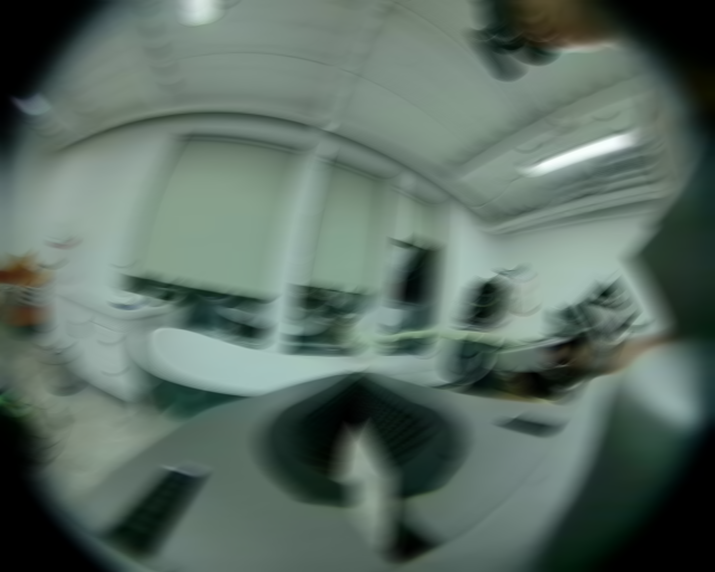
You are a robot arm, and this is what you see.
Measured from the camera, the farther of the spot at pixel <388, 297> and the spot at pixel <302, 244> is the spot at pixel <388, 297>.
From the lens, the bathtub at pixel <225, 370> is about 0.98 metres away.
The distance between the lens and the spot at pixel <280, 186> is 1.38 metres.
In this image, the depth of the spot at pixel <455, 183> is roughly 1.80 metres.
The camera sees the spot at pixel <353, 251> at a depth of 1.66 metres.
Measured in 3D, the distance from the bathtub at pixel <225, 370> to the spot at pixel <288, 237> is 1.15 metres.
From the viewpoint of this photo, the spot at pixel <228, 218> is 1.22 metres away.
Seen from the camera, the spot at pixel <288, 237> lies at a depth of 1.31 metres.
